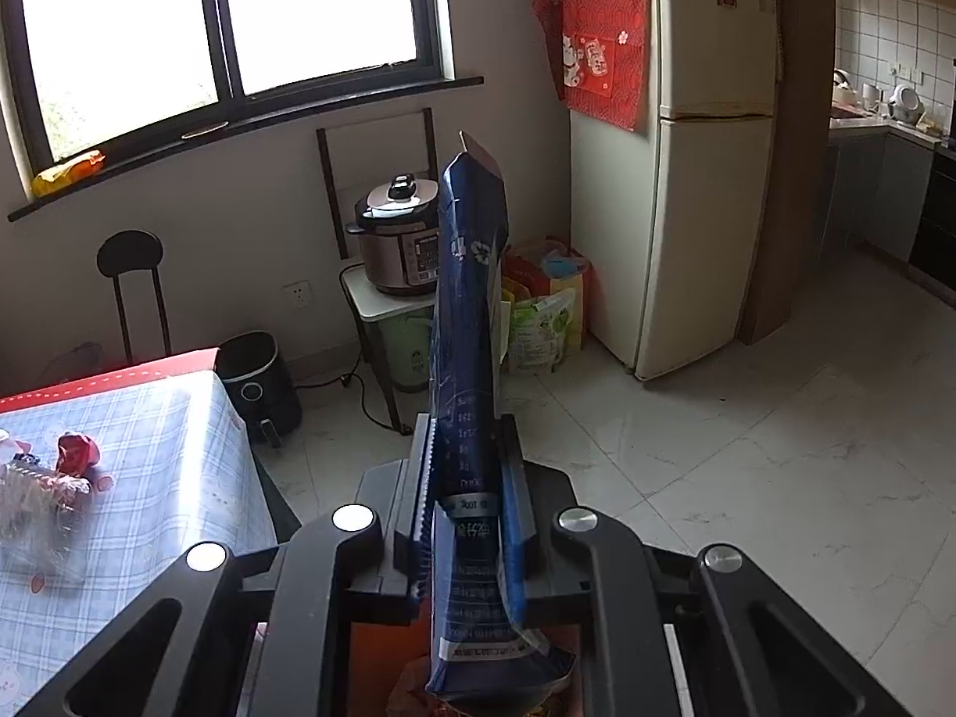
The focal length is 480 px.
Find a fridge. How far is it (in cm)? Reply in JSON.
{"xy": [667, 201], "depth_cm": 117.3}
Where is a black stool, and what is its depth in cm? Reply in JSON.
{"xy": [128, 251], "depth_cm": 107.6}
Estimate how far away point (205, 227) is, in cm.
131.9
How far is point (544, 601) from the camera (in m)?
0.063
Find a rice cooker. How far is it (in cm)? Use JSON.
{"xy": [397, 219], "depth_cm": 116.2}
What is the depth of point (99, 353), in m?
1.281
